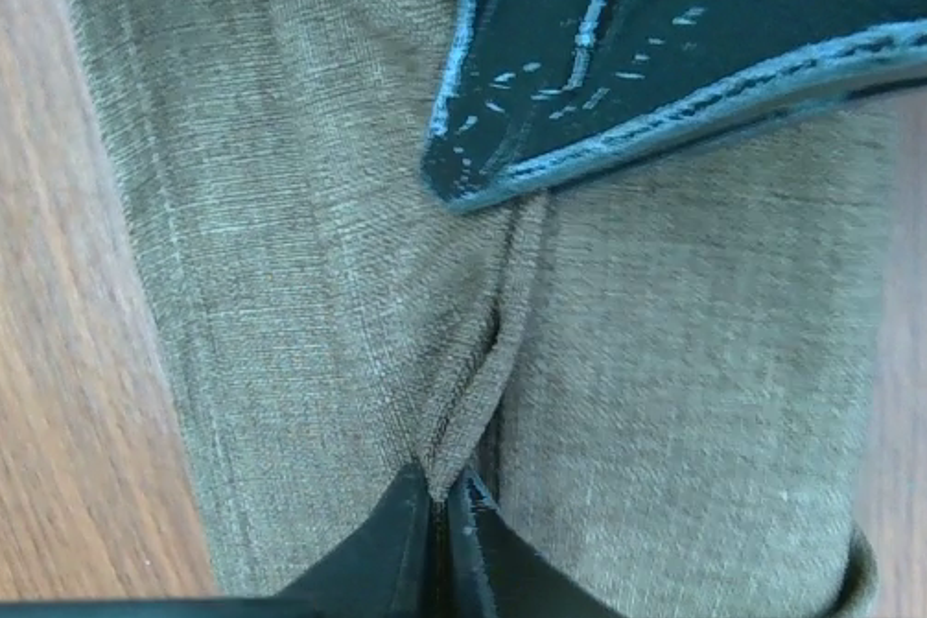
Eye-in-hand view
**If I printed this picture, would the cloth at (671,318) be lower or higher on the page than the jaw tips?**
higher

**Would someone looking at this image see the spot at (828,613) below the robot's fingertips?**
yes

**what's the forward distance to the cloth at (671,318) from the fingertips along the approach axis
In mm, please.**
21

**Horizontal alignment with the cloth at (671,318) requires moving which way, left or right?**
right

